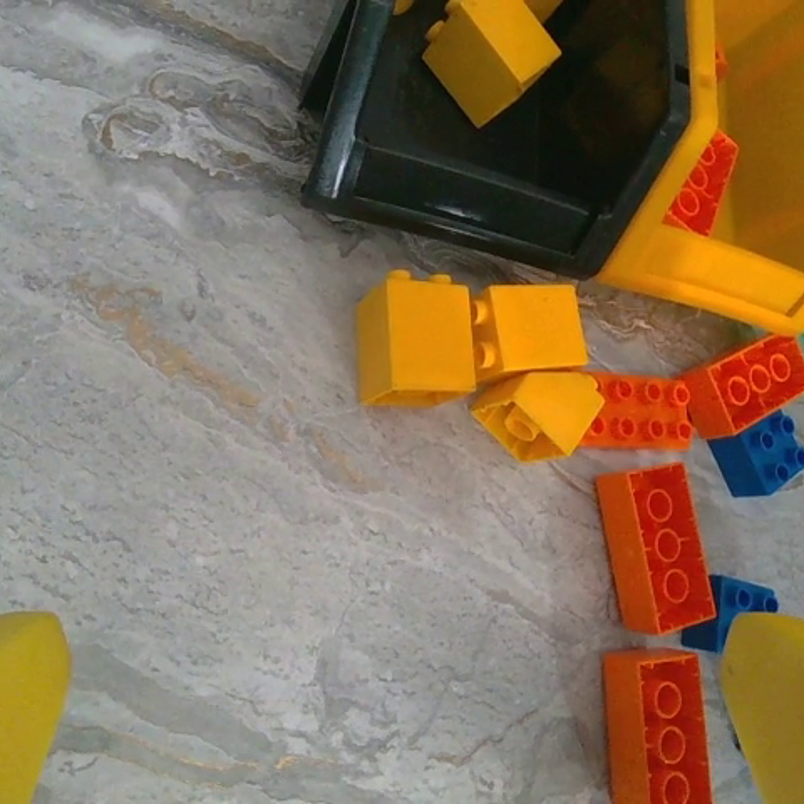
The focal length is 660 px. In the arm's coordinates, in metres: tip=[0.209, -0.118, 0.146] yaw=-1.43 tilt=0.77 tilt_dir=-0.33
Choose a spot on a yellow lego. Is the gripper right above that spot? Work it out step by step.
Yellow lego: pixel (489, 49)
Going straight down, the gripper lands at: (227, 595)
Offset right in the picture ~ 0.083 m
Offset up in the picture ~ 0.204 m
Picture right, in the arm's axes = (cos(yaw), sin(yaw)) = (cos(-1.43), sin(-1.43)) = (0.140, -0.990)
Picture up, in the arm's axes = (-sin(yaw), cos(yaw)) = (0.990, 0.140)
Move = offset right * picture right + offset up * picture up = 0.083 * (0.140, -0.990) + 0.204 * (0.990, 0.140) = (0.214, -0.054) m
Goal = tip + move = (0.209, -0.118) + (0.214, -0.054) = (0.423, -0.172) m
Length of the move = sqrt(0.214**2 + (-0.054)**2) = 0.221 m
Lined up (within 0.02 m)? 0.221 >= 0.02, so no
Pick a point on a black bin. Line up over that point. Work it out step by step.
Black bin: pixel (516, 208)
Going straight down, the gripper lands at: (227, 595)
Offset right in the picture ~ 0.089 m
Offset up in the picture ~ 0.135 m
Picture right, in the arm's axes = (cos(yaw), sin(yaw)) = (cos(-1.43), sin(-1.43)) = (0.140, -0.990)
Picture up, in the arm's axes = (-sin(yaw), cos(yaw)) = (0.990, 0.140)
Move = offset right * picture right + offset up * picture up = 0.089 * (0.140, -0.990) + 0.135 * (0.990, 0.140) = (0.146, -0.069) m
Goal = tip + move = (0.209, -0.118) + (0.146, -0.069) = (0.355, -0.187) m
Length of the move = sqrt(0.146**2 + (-0.069)**2) = 0.161 m
Lined up already (within 0.02 m)? 0.161 >= 0.02, so no
